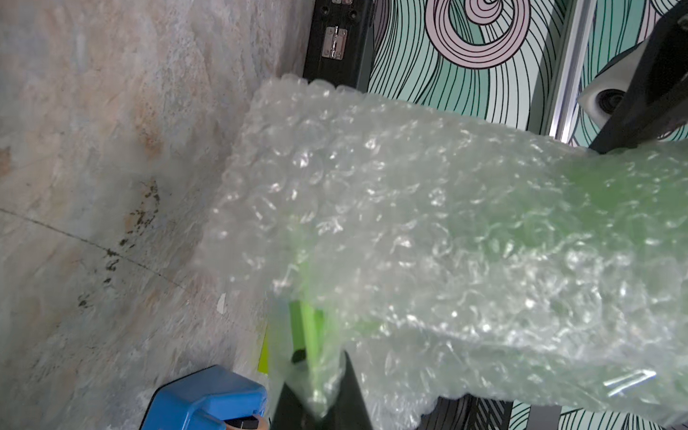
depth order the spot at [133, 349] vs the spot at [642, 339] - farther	the spot at [133, 349]
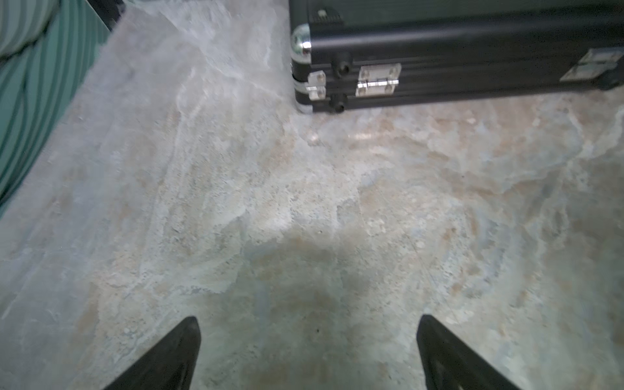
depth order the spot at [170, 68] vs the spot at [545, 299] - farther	the spot at [170, 68]
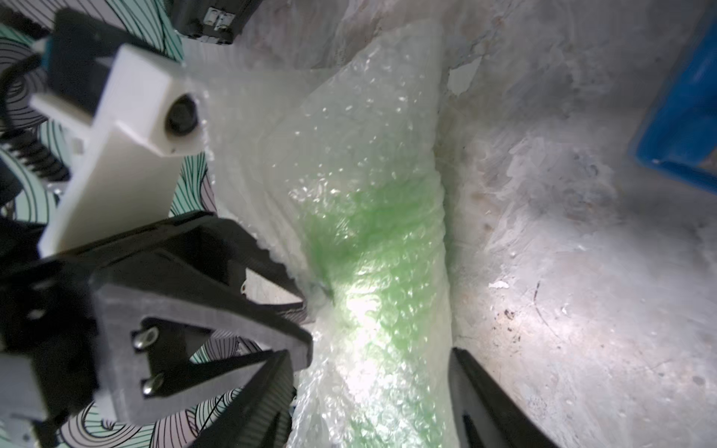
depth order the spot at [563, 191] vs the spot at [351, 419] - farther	the spot at [351, 419]
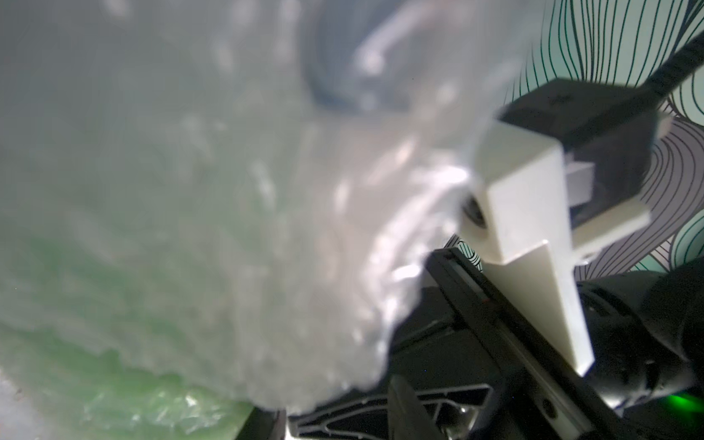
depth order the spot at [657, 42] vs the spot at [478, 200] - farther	the spot at [657, 42]
